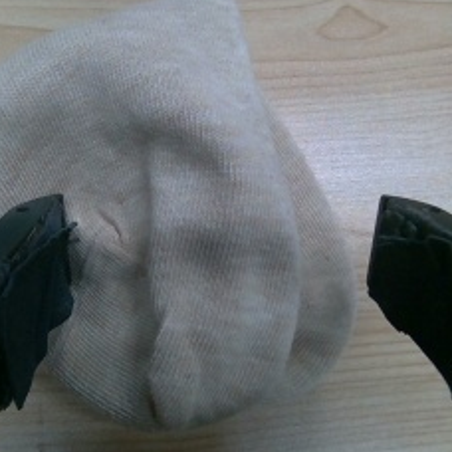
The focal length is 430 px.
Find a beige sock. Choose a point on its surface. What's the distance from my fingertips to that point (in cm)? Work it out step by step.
Where the fingertips would meet: at (215, 240), depth: about 11.2 cm
Beige sock: at (119, 119), depth: about 9.8 cm
Forward = object depth - fingertip depth = 9.8 - 11.2 = -1.4 cm
Right of the fingertips: about -2.3 cm
Down from the fingertips: about -2.8 cm
Distance = sqrt(forward^2 + right^2 + down^2) = sqrt((-1.4)^2 + (-2.3)^2 + (-2.8)^2) = 3.9 cm
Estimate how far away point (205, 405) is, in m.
0.10
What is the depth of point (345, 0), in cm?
13.0
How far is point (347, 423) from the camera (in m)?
0.12
